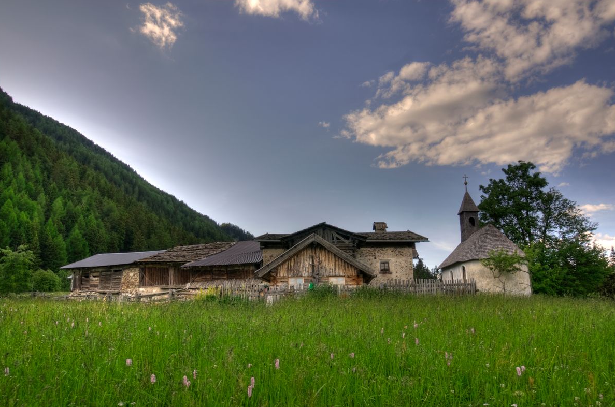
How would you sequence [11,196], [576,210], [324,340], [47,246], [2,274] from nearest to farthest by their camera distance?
[324,340] → [2,274] → [576,210] → [47,246] → [11,196]

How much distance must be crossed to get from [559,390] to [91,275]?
44.9m

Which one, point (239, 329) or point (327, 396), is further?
point (239, 329)

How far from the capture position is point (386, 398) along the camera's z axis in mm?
3097

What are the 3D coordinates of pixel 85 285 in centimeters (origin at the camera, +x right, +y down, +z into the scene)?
(-2540, 939, 3873)

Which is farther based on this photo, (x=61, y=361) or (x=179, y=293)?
(x=179, y=293)

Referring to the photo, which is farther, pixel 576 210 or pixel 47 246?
pixel 47 246

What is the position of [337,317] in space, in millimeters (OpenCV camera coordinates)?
(674, 2556, 7551)

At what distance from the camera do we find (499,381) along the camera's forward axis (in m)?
3.59

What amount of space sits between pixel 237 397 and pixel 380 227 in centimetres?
3574

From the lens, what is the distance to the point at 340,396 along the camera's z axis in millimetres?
3081

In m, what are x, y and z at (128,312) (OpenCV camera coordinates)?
(-4.44, 2.71, 8.37)

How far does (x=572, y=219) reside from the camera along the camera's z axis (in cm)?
3545

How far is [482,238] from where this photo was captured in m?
30.4

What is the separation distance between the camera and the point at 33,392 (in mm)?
3049

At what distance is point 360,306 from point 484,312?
11.0 feet

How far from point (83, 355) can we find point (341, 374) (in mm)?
3142

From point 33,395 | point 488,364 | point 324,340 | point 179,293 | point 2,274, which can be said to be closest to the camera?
point 33,395

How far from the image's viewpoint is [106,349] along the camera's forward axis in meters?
4.34

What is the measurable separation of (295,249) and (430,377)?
16.8 m

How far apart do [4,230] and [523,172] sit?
86.7m

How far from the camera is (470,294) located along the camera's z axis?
15.7m

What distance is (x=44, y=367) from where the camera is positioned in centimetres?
370
